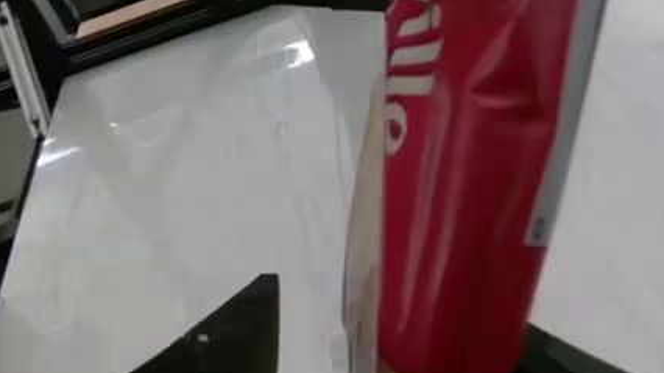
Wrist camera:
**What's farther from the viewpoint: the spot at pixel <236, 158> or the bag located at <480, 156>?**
spot at pixel <236, 158>

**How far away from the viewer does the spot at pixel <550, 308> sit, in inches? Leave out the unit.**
10.4

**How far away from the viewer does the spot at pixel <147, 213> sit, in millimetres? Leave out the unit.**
383

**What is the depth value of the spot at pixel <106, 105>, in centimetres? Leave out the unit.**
52.4

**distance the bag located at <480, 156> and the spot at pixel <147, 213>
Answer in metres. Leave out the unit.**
0.364

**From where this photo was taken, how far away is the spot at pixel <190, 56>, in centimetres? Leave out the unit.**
56.1

